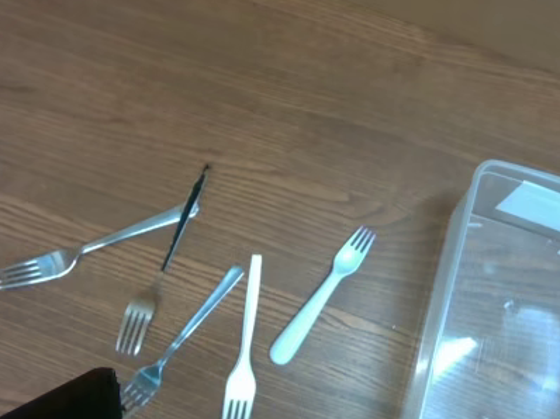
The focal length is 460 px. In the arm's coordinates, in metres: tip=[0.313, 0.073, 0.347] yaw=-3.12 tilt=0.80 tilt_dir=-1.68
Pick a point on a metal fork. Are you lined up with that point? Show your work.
Metal fork: pixel (144, 304)
Going straight down, the gripper lands at: (294, 389)
Error right in the image ≈ -0.145 m
Error up in the image ≈ 0.075 m
Image right, in the arm's axes = (cos(yaw), sin(yaw)) = (cos(-3.12), sin(-3.12)) = (-1.000, -0.022)
Image up, in the arm's axes = (-sin(yaw), cos(yaw)) = (0.022, -1.000)
Move = error right × image right + error up × image up = -0.145 × (-1.000, -0.022) + 0.075 × (0.022, -1.000) = (0.147, -0.072) m
Target = tip + move = (0.313, 0.073) + (0.147, -0.072) = (0.460, 0.001) m
Length of the move = √(0.147² + (-0.072)²) = 0.164 m
Lined up (within 0.02 m)? 0.164 ≥ 0.02, so no
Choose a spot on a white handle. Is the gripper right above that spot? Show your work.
White handle: pixel (291, 336)
Going straight down, the gripper lands at: (294, 389)
Error right in the image ≈ -0.004 m
Error up in the image ≈ 0.048 m
Image right, in the arm's axes = (cos(yaw), sin(yaw)) = (cos(-3.12), sin(-3.12)) = (-1.000, -0.022)
Image up, in the arm's axes = (-sin(yaw), cos(yaw)) = (0.022, -1.000)
Move = error right × image right + error up × image up = -0.004 × (-1.000, -0.022) + 0.048 × (0.022, -1.000) = (0.005, -0.048) m
Target = tip + move = (0.313, 0.073) + (0.005, -0.048) = (0.318, 0.025) m
Length of the move = √(0.005² + (-0.048)²) = 0.048 m
Lined up (within 0.02 m)? 0.048 ≥ 0.02, so no
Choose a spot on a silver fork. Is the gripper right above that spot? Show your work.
Silver fork: pixel (44, 269)
Going straight down, the gripper lands at: (294, 389)
Error right in the image ≈ -0.243 m
Error up in the image ≈ 0.106 m
Image right, in the arm's axes = (cos(yaw), sin(yaw)) = (cos(-3.12), sin(-3.12)) = (-1.000, -0.022)
Image up, in the arm's axes = (-sin(yaw), cos(yaw)) = (0.022, -1.000)
Move = error right × image right + error up × image up = -0.243 × (-1.000, -0.022) + 0.106 × (0.022, -1.000) = (0.245, -0.101) m
Target = tip + move = (0.313, 0.073) + (0.245, -0.101) = (0.558, -0.028) m
Length of the move = √(0.245² + (-0.101)²) = 0.265 m
Lined up (within 0.02 m)? 0.265 ≥ 0.02, so no
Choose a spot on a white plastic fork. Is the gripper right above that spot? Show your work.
White plastic fork: pixel (241, 378)
Going straight down, the gripper lands at: (294, 389)
Error right in the image ≈ -0.049 m
Error up in the image ≈ 0.009 m
Image right, in the arm's axes = (cos(yaw), sin(yaw)) = (cos(-3.12), sin(-3.12)) = (-1.000, -0.022)
Image up, in the arm's axes = (-sin(yaw), cos(yaw)) = (0.022, -1.000)
Move = error right × image right + error up × image up = -0.049 × (-1.000, -0.022) + 0.009 × (0.022, -1.000) = (0.049, -0.008) m
Target = tip + move = (0.313, 0.073) + (0.049, -0.008) = (0.362, 0.065) m
Length of the move = √(0.049² + (-0.008)²) = 0.050 m
Lined up (within 0.02 m)? 0.050 ≥ 0.02, so no
